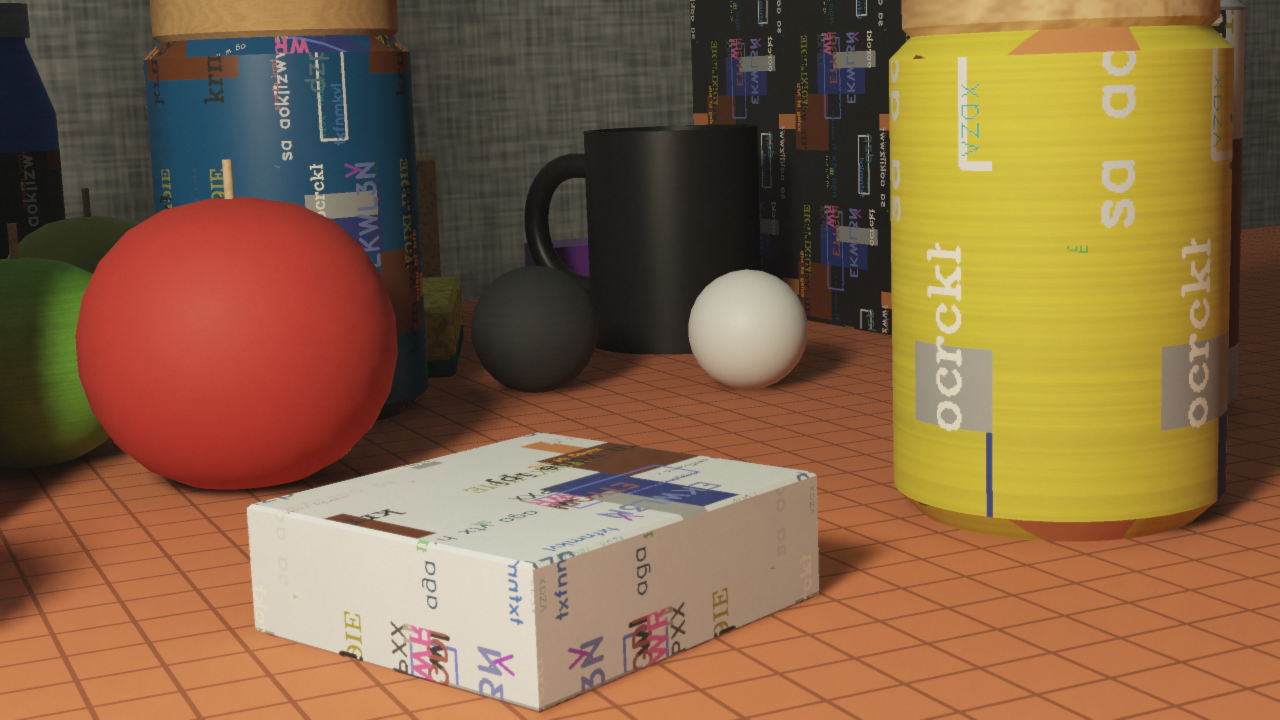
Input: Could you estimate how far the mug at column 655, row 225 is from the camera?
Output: Approx. 659 mm
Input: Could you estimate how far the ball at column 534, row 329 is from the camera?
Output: Approx. 571 mm
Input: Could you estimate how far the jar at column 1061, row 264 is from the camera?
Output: Approx. 372 mm
